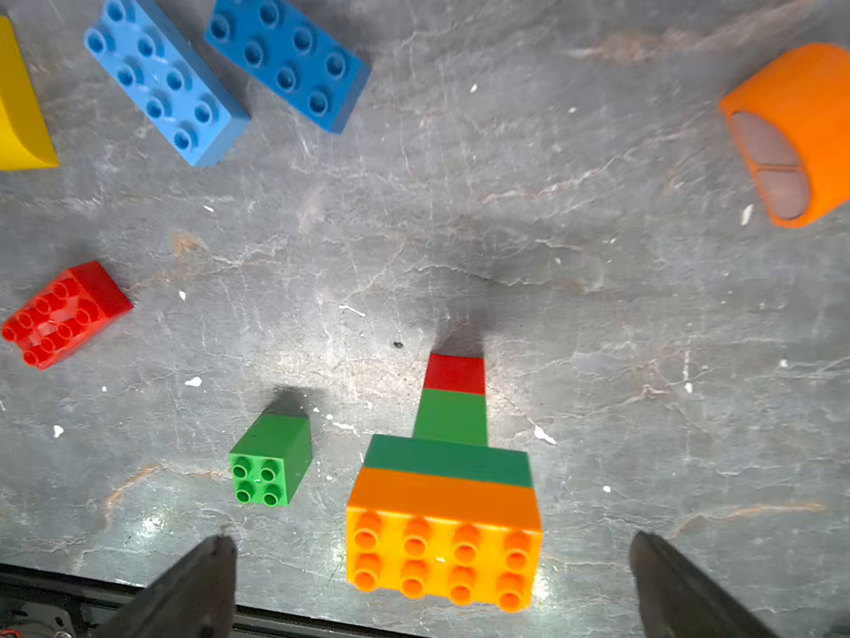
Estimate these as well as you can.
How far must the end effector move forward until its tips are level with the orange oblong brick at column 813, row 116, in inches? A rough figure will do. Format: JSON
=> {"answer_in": 4}
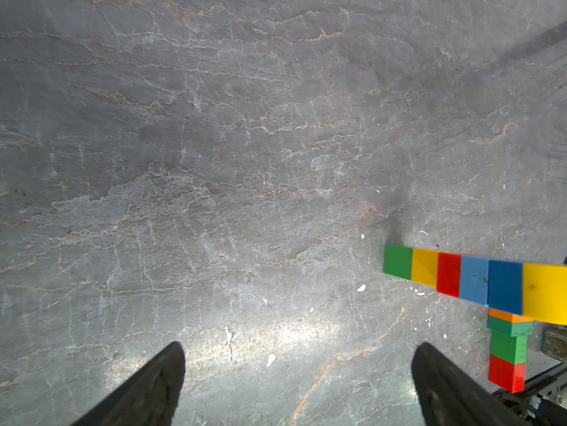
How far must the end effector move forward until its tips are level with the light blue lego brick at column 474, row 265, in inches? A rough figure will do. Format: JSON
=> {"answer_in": 3}
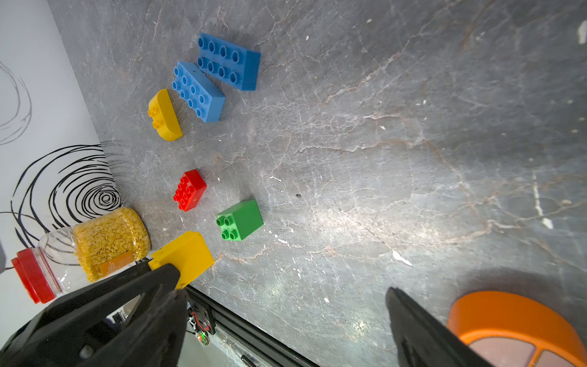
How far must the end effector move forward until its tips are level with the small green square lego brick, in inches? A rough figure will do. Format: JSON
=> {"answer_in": 5}
